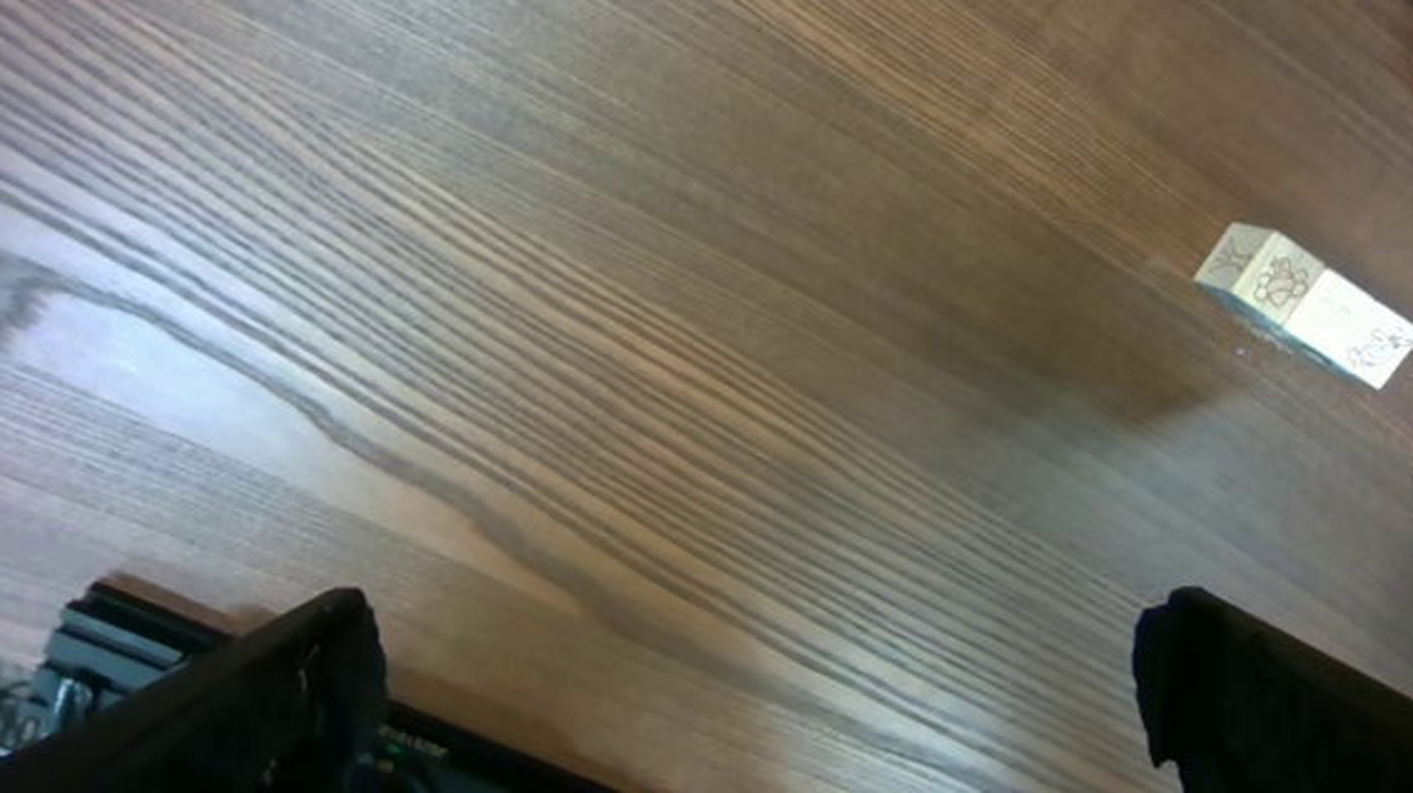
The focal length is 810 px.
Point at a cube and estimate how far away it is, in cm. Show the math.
Location: (1307, 307)
Opposite edges: (1217, 246), (1393, 368)
Size in pixels = sqrt((1393 - 1217)**2 + (368 - 246)**2) = 214 px
Actual size ~ 9.4 cm
Depth = focal length * actual size / size in pixels = 810 * 9.4 / 214 = 35.6 cm
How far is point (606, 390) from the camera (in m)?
0.349
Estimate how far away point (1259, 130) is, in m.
0.346
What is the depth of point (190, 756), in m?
0.066
